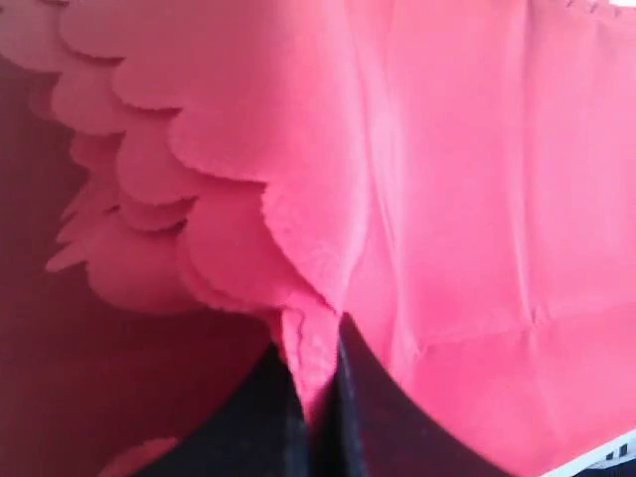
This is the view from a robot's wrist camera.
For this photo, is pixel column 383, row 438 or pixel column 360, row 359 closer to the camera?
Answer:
Looking at pixel column 383, row 438 and pixel column 360, row 359, what sits nearer the lens is pixel column 383, row 438.
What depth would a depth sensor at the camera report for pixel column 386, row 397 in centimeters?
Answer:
The distance between the camera and pixel column 386, row 397 comes out to 8.0 cm.
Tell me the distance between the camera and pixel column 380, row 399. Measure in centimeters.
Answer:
Pixel column 380, row 399 sits 7.9 cm from the camera.
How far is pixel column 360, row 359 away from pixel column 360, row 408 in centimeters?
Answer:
Going straight from pixel column 360, row 359 to pixel column 360, row 408 covers 1.7 cm.
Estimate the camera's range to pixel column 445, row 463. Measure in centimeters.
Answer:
The estimated depth of pixel column 445, row 463 from the camera is 6.1 cm.
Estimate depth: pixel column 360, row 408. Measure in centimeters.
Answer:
Measured from the camera, pixel column 360, row 408 is 7.6 cm away.
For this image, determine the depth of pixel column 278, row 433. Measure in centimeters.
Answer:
The camera sees pixel column 278, row 433 at a depth of 6.8 cm.
